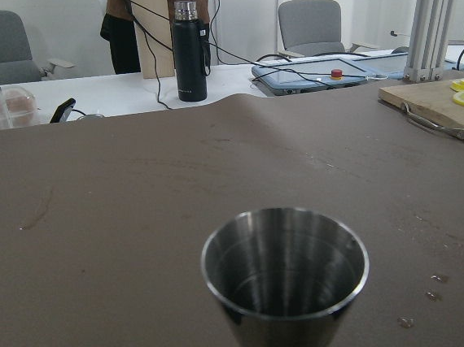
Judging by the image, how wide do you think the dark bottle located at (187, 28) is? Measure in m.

0.070 metres.

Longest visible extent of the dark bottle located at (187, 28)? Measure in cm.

22.5 centimetres.

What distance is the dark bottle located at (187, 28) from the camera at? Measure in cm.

84.4 centimetres.

